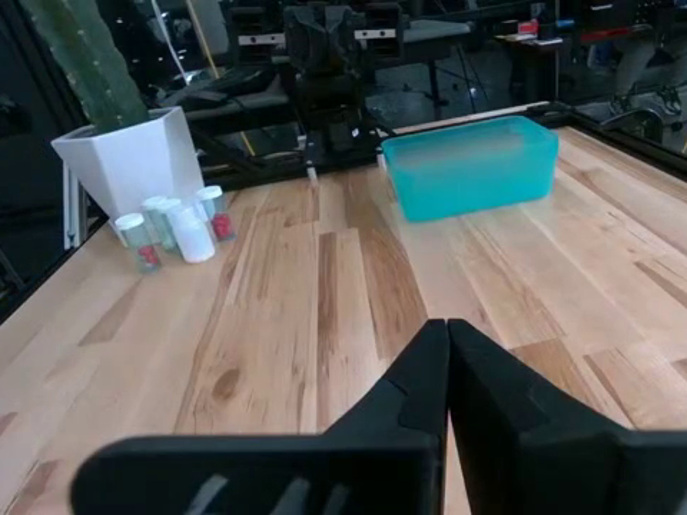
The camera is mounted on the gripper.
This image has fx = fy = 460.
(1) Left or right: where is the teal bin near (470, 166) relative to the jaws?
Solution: right
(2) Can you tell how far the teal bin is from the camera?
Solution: 481 millimeters
